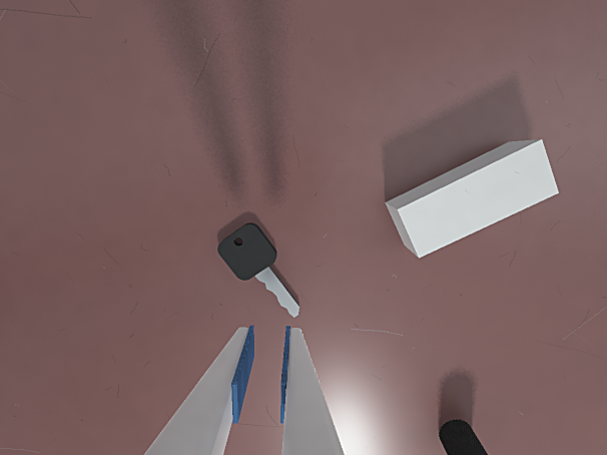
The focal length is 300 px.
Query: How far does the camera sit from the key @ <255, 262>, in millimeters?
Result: 136 millimeters
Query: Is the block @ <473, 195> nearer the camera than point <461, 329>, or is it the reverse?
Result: the block @ <473, 195>
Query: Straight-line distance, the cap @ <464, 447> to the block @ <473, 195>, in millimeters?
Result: 122 millimeters
